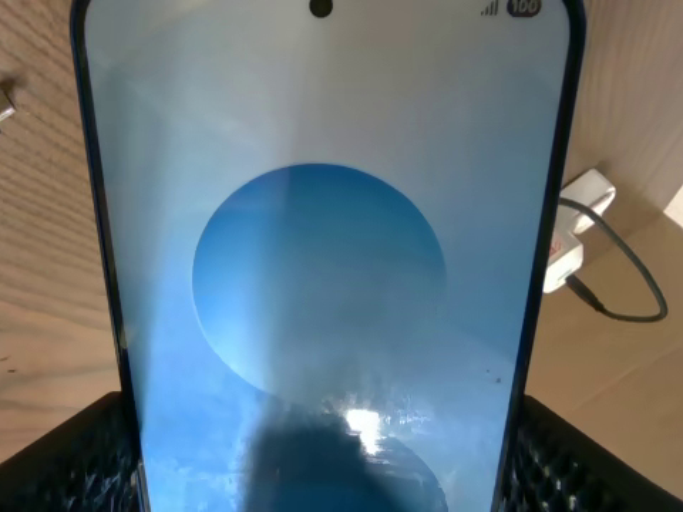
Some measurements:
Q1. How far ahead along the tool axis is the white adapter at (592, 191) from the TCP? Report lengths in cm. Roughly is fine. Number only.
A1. 31

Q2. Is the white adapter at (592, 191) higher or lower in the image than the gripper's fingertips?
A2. Higher

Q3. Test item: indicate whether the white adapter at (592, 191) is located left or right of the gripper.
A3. right

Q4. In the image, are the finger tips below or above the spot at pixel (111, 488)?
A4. Above

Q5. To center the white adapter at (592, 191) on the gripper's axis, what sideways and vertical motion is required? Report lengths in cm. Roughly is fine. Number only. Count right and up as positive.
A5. 23, -5

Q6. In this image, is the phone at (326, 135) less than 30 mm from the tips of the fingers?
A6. No

